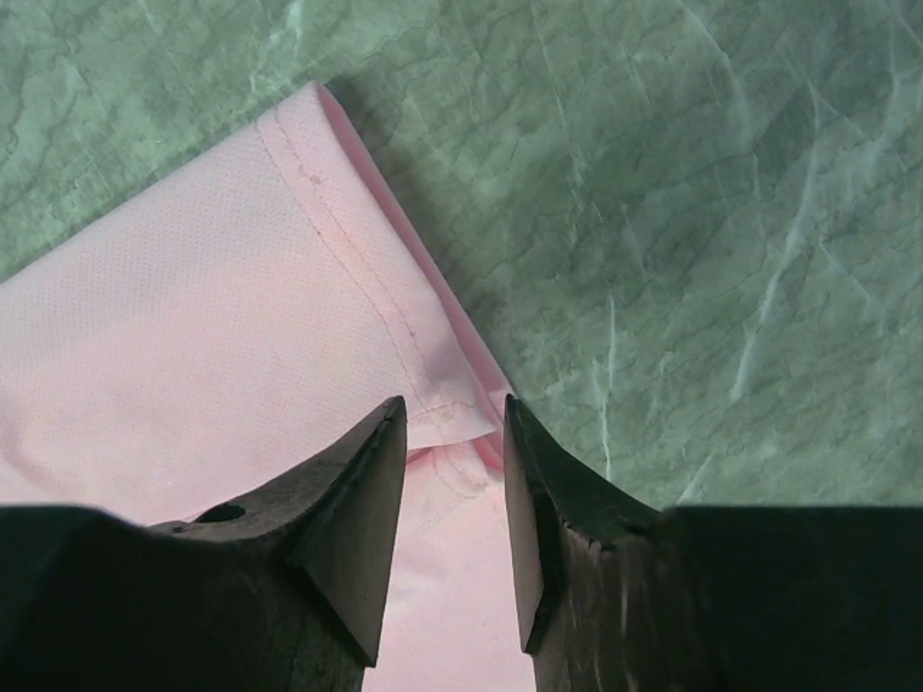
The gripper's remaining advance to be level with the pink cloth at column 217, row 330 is 3 centimetres.
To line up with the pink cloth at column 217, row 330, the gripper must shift left.
